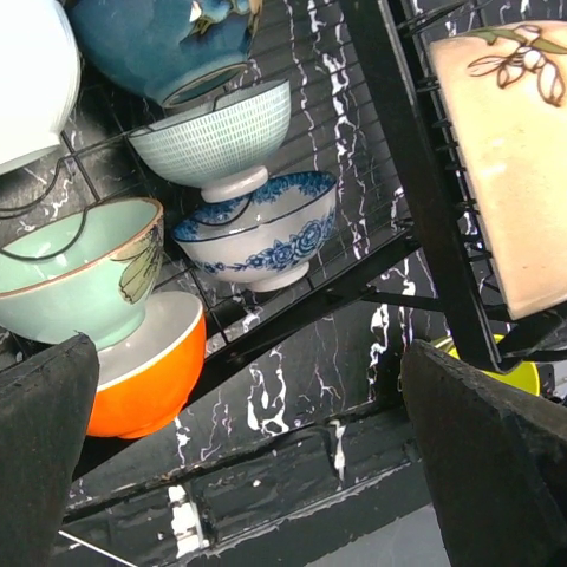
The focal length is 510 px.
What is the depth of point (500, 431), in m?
0.09
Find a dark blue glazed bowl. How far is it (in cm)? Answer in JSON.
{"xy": [170, 46], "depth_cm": 27.8}
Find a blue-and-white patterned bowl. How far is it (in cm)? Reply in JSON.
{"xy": [253, 236], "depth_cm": 30.5}
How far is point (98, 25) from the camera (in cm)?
27.9
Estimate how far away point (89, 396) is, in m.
0.14
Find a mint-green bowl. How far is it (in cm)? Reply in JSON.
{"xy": [79, 292], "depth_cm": 25.2}
